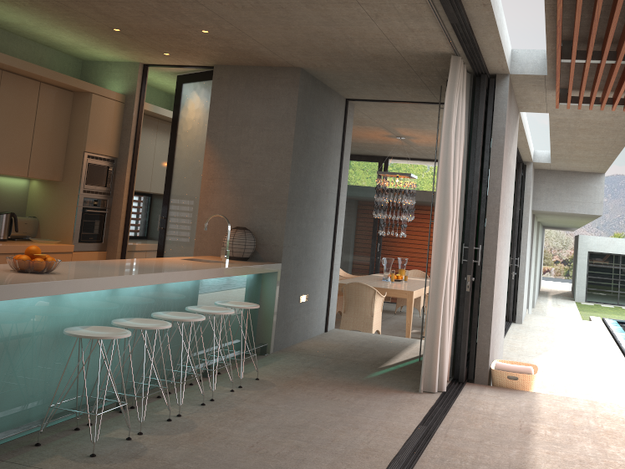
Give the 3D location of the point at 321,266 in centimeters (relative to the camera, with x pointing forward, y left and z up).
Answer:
(898, -11, -37)

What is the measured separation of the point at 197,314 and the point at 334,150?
13.5 feet

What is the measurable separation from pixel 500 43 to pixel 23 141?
4549 mm

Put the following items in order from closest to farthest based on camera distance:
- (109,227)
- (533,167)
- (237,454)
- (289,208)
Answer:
(237,454) → (289,208) → (109,227) → (533,167)

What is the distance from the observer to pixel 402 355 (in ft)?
26.7

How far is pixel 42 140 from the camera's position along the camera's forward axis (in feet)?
24.4

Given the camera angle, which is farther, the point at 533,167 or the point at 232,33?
the point at 533,167

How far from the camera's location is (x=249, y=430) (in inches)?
194

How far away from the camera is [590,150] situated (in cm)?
1216

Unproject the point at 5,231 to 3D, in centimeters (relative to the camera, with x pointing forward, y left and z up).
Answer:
(734, 295, 4)

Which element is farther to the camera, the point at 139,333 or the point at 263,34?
the point at 263,34

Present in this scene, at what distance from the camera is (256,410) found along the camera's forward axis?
5423mm

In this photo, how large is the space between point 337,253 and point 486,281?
2.88 m

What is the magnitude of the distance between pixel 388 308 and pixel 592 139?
20.1 ft

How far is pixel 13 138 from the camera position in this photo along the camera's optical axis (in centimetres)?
706

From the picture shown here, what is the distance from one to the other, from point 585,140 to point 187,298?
290 inches

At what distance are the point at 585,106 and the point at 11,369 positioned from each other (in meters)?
6.61

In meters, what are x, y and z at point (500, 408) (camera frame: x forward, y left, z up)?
(6.14, -1.54, -1.41)

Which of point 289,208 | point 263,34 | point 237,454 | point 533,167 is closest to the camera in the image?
point 237,454

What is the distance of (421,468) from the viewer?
448 cm

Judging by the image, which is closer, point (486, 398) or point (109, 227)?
point (486, 398)

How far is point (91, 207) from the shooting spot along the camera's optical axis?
314 inches

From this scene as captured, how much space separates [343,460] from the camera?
4.46m
